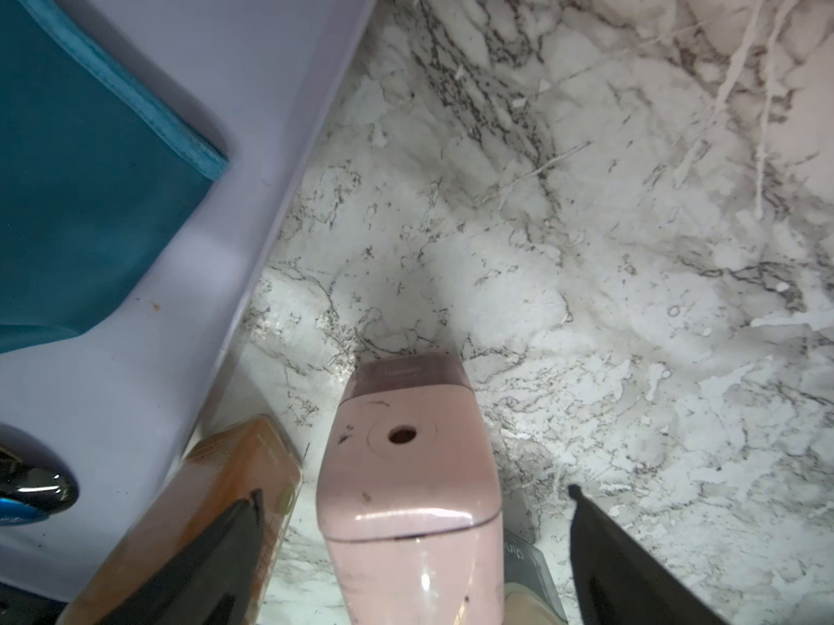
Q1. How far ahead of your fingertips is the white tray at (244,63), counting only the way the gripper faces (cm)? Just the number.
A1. 8.7

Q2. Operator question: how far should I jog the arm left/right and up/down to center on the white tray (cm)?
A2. left: 5.8, up: 10.8

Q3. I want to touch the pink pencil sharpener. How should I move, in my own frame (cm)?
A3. right: 0.0, up: 0.6, forward: 0.1

